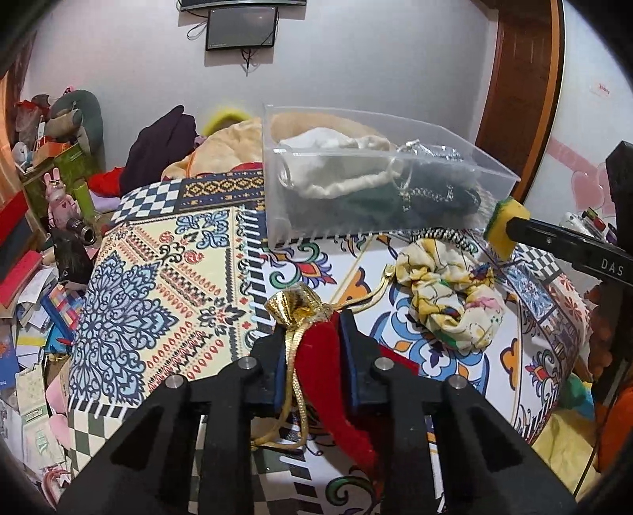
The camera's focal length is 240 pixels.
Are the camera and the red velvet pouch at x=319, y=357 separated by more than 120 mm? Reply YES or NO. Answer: NO
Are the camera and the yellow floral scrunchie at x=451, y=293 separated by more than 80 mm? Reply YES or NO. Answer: YES
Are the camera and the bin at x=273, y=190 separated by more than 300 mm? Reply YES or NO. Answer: NO
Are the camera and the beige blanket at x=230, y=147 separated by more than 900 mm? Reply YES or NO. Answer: NO
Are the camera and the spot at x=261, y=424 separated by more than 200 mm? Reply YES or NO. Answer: NO
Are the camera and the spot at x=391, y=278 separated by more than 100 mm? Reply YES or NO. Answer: YES
